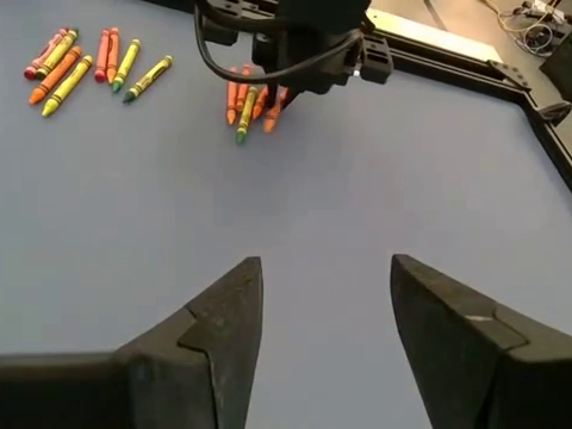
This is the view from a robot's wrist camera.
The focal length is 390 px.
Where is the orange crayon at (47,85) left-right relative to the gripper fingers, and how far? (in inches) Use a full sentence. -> Measured sideways from the fingers, the position of the orange crayon at (47,85) is 8.8in to the left.
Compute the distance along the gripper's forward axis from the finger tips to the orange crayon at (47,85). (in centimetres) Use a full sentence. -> Depth-wise, along the approach, the orange crayon at (47,85) lies in front of the fingers by 25.9cm.
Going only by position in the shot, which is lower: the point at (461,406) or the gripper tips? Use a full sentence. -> In the shot, the point at (461,406) appears lower than the gripper tips.
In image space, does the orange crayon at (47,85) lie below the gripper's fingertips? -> No.
